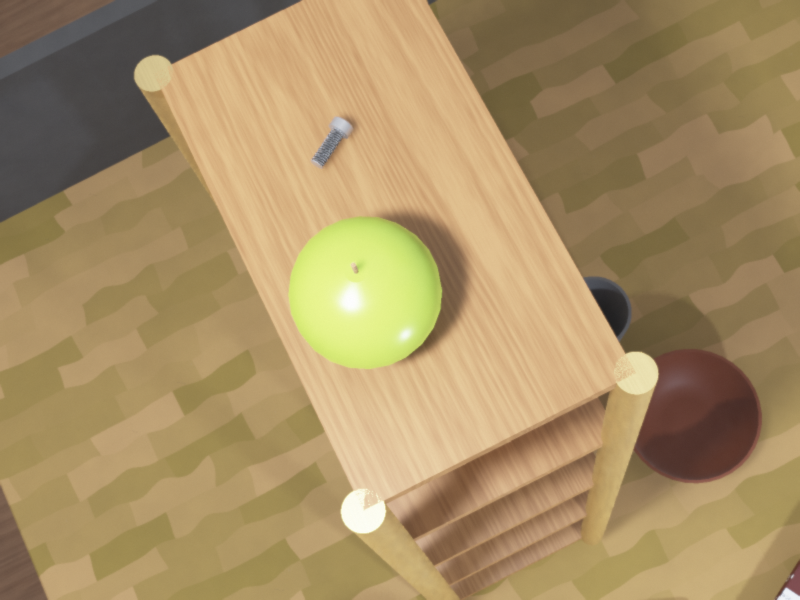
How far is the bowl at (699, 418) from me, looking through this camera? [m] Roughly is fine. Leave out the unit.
1.3

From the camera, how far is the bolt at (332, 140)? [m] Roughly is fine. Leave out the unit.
0.7

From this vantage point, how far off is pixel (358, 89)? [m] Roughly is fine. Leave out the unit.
0.7

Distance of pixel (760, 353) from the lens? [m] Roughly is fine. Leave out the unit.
1.4

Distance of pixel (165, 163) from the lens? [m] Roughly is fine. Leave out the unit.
1.5

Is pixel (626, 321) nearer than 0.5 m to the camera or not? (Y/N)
N

